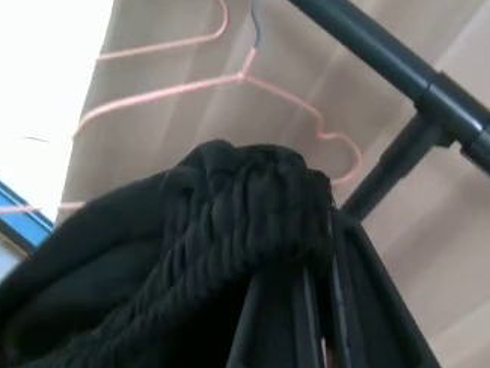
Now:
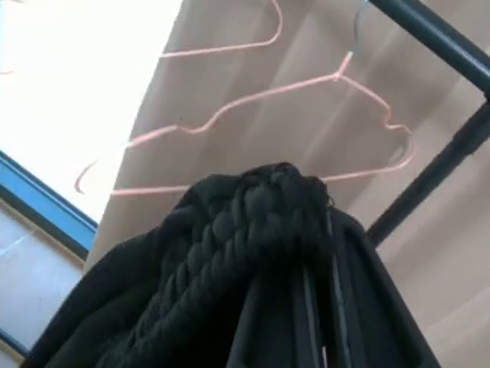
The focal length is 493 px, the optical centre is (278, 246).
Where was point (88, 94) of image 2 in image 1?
[52, 99]
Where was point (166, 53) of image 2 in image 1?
[103, 54]
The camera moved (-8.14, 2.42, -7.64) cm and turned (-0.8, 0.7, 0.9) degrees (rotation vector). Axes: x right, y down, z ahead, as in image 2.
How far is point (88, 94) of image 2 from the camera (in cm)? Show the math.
In image 1: (52, 99)
Lens distortion: small
Without the rotation = (52, 99) rotated by (0.8, -0.7, -0.9) degrees = (41, 94)
Parallax in x = 41 − 88 = -47 px
Pixels from centre = 41 − 278 = -237 px
Depth = (focal length × move right − pixels from centre × move ahead) ÷ parallax = (493 × (-8.14) − (-237) × (-7.64)) ÷ (-47) = (-4013.02 − 1810.68) ÷ (-47) = -5823.7 ÷ (-47) = 123.9 cm
